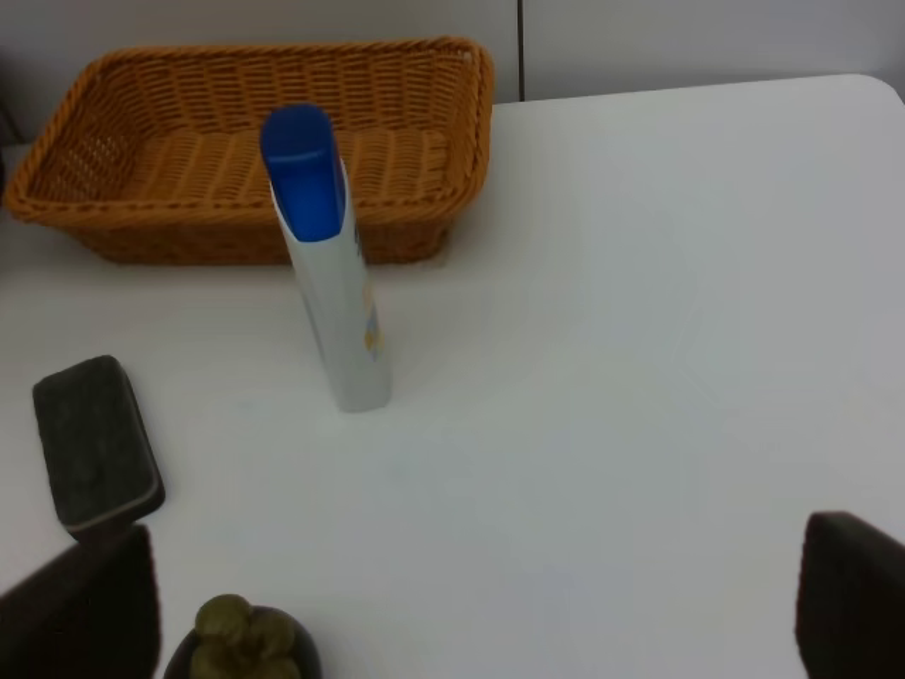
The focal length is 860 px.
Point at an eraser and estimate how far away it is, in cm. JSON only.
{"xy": [95, 443], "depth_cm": 44.3}
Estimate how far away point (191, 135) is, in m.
0.656
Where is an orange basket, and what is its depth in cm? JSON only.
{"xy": [241, 171], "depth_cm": 62.1}
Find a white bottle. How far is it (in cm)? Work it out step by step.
Pixel: (328, 256)
Edge pixels: (292, 267), (361, 250)
Apparent size = sqrt((361 - 292)^2 + (267 - 250)^2) = 71 px
Actual size ≈ 3.2 cm
Depth = focal length * actual size / apparent size = 860 * 3.2 / 71 = 38.8 cm
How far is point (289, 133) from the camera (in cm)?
36.5
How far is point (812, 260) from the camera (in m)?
0.523
